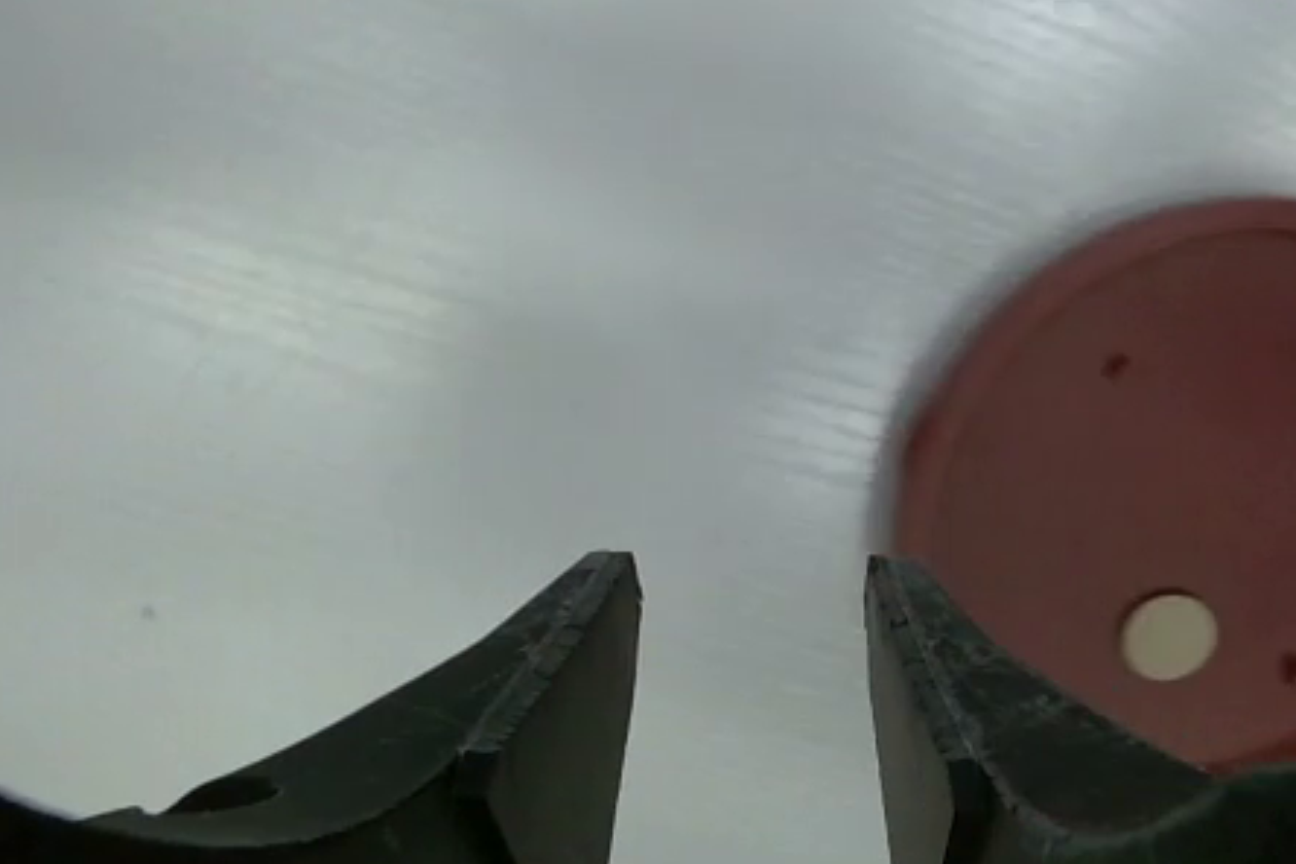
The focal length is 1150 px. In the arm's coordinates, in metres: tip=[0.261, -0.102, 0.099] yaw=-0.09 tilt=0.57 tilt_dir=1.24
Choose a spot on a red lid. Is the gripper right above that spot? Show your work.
Red lid: pixel (1242, 442)
Where the gripper would land: (701, 394)
Gap right in the picture ≈ 0.116 m
Gap up in the picture ≈ -0.016 m
Picture right, in the arm's axes = (cos(yaw), sin(yaw)) = (cos(-0.09), sin(-0.09)) = (0.996, -0.090)
Picture up, in the arm's axes = (-sin(yaw), cos(yaw)) = (0.090, 0.996)
Move = gap right × picture right + gap up × picture up = 0.116 × (0.996, -0.090) + (-0.016) × (0.090, 0.996) = (0.114, -0.026) m
Goal = tip + move = (0.261, -0.102) + (0.114, -0.026) = (0.375, -0.128) m
Distance to move = √(0.114² + (-0.026)²) = 0.117 m
Lined up (within 0.02 m)? 0.117 ≥ 0.02, so no
